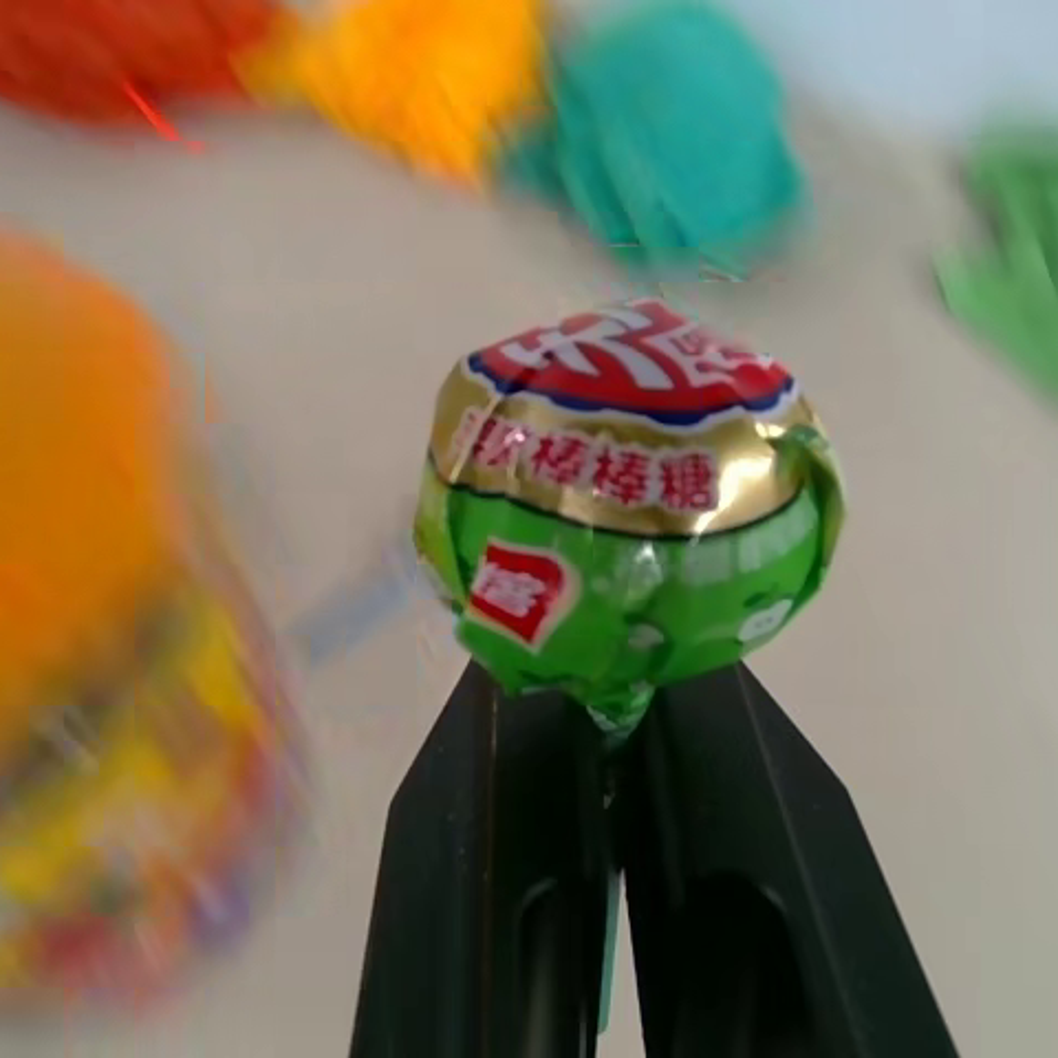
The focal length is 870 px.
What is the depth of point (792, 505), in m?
0.062
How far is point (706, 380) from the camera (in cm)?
6.4
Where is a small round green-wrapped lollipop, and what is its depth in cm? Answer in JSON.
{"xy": [629, 519], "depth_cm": 5.8}
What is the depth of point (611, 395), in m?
0.062
